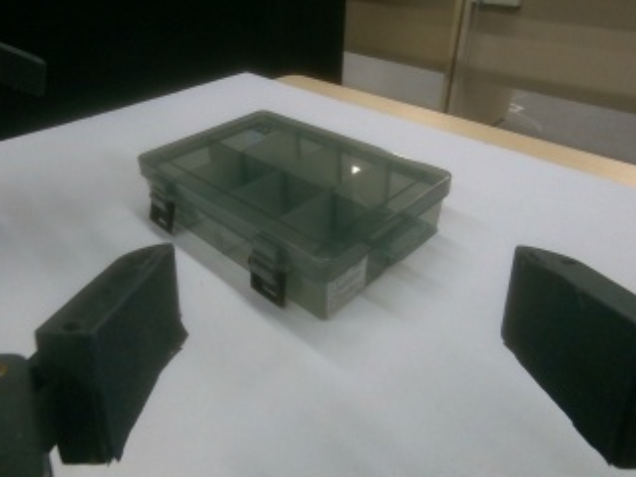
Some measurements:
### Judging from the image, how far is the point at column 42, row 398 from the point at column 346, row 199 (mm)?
235 mm

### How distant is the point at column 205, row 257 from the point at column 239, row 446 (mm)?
140 mm

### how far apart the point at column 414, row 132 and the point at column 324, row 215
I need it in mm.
233 mm

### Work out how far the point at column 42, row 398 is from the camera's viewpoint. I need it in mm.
61 mm

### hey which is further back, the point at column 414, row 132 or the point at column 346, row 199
The point at column 414, row 132

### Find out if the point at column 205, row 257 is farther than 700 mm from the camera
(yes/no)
No

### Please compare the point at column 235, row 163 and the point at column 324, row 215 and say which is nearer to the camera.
The point at column 324, row 215

